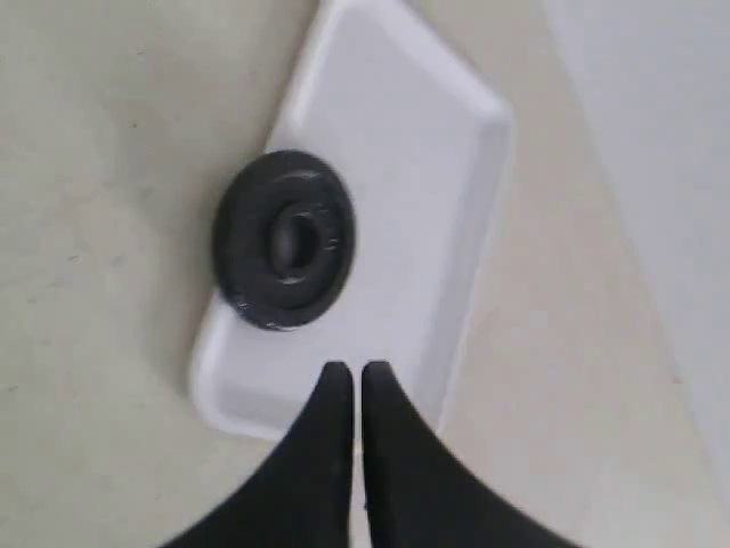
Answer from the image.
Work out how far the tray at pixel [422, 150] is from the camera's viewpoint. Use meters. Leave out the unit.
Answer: 0.389
